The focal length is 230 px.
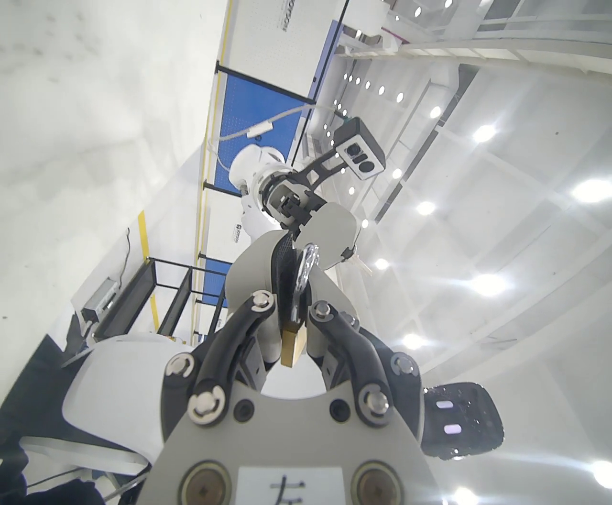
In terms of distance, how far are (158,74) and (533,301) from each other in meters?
4.586

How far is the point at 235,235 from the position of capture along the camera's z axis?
3.797 m

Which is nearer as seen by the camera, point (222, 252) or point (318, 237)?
point (318, 237)

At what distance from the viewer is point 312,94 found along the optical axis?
2484 millimetres

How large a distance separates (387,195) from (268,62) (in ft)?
13.701

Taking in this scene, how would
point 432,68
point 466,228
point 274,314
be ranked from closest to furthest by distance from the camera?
1. point 274,314
2. point 466,228
3. point 432,68

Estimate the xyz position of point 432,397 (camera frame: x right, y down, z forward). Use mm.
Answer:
(336, 359, 547)

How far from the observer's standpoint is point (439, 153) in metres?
4.428

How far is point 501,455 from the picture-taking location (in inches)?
110.11

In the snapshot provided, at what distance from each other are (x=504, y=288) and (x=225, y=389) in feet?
15.460

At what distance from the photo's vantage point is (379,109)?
597.7 cm

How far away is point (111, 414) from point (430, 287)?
4.913 m

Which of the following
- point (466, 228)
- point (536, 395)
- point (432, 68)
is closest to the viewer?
point (536, 395)

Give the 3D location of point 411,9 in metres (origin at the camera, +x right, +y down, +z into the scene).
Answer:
(2.510, -5.327, 4.535)

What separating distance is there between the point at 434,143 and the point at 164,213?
5.038 m

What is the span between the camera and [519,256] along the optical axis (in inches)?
130.04

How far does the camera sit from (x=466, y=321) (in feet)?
12.532

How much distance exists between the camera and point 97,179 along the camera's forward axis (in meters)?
0.241

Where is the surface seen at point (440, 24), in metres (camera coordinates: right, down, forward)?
(2.826, -4.495, 4.081)

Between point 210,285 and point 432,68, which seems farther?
point 432,68

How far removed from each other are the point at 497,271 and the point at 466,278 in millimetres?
448

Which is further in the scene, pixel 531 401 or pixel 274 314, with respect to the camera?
pixel 531 401

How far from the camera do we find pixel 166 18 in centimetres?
25.7
